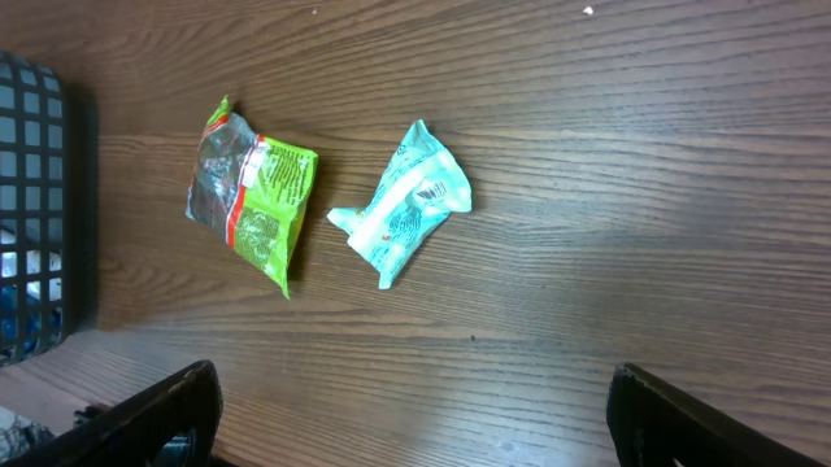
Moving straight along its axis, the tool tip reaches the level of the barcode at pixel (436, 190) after 9 inches.
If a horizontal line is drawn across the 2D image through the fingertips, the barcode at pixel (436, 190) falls above it.
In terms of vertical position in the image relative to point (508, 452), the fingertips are further up.
